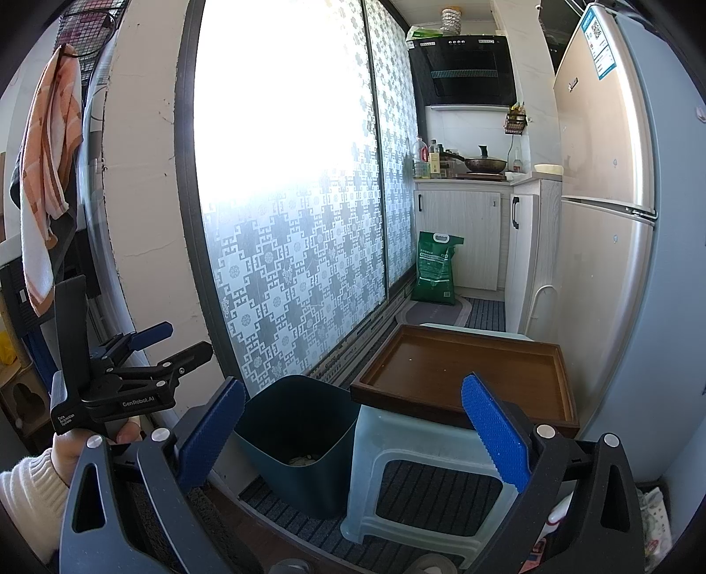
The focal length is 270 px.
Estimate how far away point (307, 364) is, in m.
0.83
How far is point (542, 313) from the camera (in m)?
0.63
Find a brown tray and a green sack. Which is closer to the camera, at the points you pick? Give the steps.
Brown tray: at (420, 367), depth ≈ 35.9 cm
Green sack: at (435, 273), depth ≈ 153.4 cm
Comparison: 35.9 < 153.4
Answer: brown tray
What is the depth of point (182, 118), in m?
0.33
